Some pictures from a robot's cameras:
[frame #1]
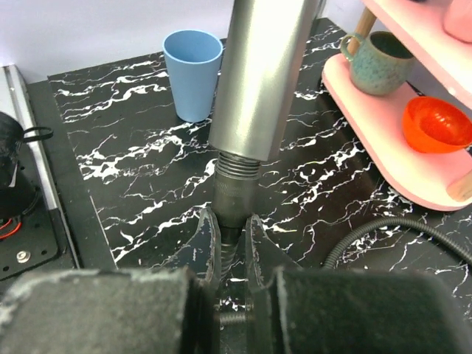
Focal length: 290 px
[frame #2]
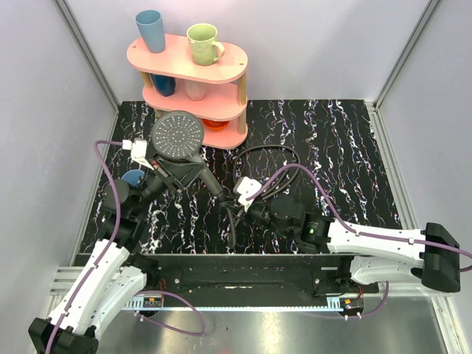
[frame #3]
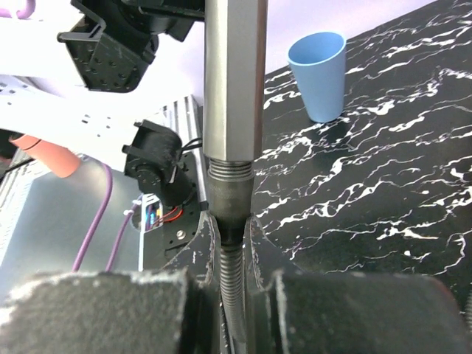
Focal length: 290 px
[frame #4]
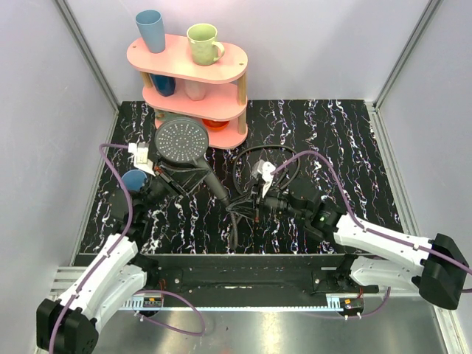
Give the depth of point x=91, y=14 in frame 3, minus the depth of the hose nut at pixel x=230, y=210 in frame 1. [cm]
11.9cm
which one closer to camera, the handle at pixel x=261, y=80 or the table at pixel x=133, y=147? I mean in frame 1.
the handle
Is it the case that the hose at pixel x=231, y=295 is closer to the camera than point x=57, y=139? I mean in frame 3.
yes
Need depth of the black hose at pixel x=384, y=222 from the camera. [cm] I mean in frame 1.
42.6cm
